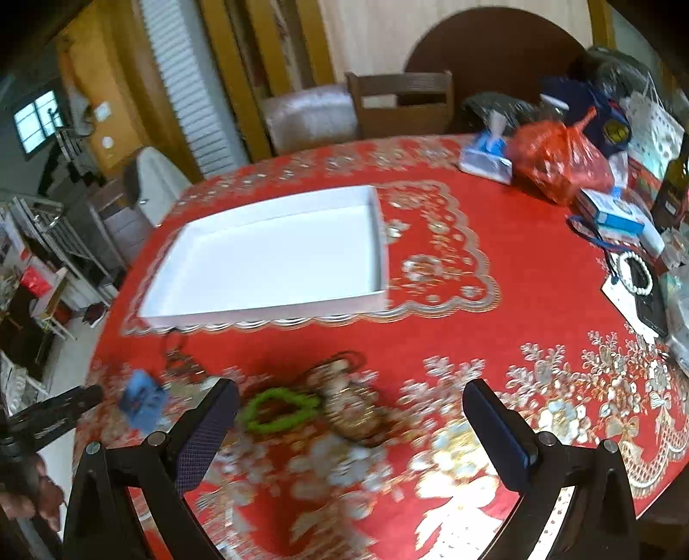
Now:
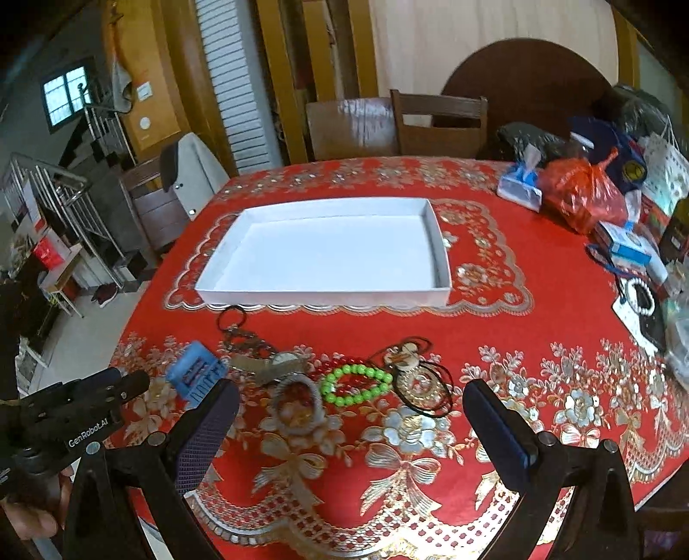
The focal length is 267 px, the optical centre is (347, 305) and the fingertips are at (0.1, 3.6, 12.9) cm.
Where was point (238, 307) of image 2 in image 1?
[178, 329]
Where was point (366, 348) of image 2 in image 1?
[295, 367]
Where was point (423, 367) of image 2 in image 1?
[353, 388]
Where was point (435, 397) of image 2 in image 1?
[368, 423]
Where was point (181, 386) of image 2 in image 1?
[131, 414]
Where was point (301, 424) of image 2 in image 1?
[230, 451]
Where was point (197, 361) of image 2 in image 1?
[141, 389]
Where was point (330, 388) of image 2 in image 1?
[251, 415]
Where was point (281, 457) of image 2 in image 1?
[216, 483]
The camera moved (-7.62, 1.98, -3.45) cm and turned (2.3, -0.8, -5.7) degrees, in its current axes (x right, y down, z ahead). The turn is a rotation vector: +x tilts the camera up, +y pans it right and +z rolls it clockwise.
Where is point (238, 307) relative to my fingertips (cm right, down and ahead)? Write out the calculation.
In image 1: (178, 329)
Lens distortion: too large to triangulate
Estimated depth ≈ 34.1 cm
Right of the camera ≈ -14.9 cm
Down from the camera ≈ 0.2 cm
Offset = (right, down, depth) - fingertips = (-14.9, 0.2, 34.1) - (0.1, 3.6, 12.9) = (-15.0, -3.4, 21.2) cm
Between the fingers? no
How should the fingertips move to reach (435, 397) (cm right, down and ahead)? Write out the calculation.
In image 1: (368, 423)
Lens distortion: too large to triangulate
Estimated depth ≈ 24.1 cm
Right of the camera ≈ 8.7 cm
Down from the camera ≈ 9.0 cm
Offset = (right, down, depth) - fingertips = (8.7, 9.0, 24.1) - (0.1, 3.6, 12.9) = (8.6, 5.4, 11.2) cm
Between the fingers? no
